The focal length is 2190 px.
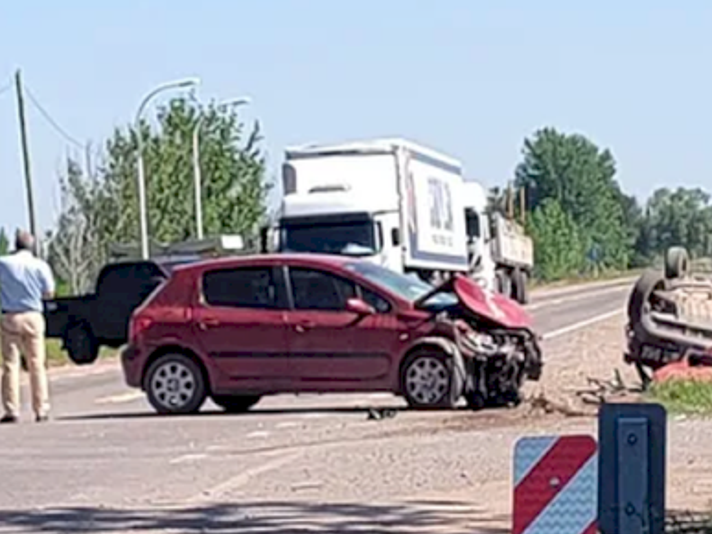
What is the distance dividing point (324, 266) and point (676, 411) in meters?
3.83

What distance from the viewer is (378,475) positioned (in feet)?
49.1

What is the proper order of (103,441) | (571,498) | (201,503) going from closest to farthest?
(571,498) → (201,503) → (103,441)

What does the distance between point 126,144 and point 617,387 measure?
42.1m

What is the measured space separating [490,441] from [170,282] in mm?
5301

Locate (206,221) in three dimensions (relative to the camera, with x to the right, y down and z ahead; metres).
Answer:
(-4.61, -1.39, 67.61)

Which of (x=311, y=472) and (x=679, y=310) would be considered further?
(x=679, y=310)

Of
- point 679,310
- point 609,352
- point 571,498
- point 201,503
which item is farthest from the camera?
point 609,352

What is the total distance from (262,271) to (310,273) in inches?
18.8

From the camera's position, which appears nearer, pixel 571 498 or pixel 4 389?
pixel 571 498

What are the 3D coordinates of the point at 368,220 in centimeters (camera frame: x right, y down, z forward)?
(21, -77, 3601)

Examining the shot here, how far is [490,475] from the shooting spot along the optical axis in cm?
1472

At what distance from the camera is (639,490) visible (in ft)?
25.6

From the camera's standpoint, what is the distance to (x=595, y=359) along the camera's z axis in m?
31.3

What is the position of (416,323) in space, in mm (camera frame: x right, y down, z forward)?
(570, 527, 20493)

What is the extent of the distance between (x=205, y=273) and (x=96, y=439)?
289 centimetres

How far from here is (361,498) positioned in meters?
13.7

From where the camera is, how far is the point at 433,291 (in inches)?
825

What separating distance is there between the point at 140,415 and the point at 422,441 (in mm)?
5444

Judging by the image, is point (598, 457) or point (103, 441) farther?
point (103, 441)

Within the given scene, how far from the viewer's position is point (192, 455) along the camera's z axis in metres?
17.0

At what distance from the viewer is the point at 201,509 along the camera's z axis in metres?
13.5

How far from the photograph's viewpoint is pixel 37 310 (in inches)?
825
